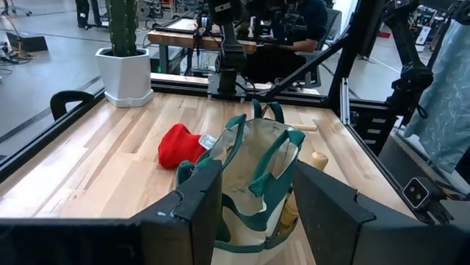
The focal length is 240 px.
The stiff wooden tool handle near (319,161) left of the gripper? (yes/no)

no

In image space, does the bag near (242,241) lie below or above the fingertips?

below

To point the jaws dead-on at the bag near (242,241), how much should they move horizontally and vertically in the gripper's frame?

left 0.5 cm, then down 11.9 cm

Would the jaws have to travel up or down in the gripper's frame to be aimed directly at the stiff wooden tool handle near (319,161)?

down

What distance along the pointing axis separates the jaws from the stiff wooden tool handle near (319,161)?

approximately 11.1 cm

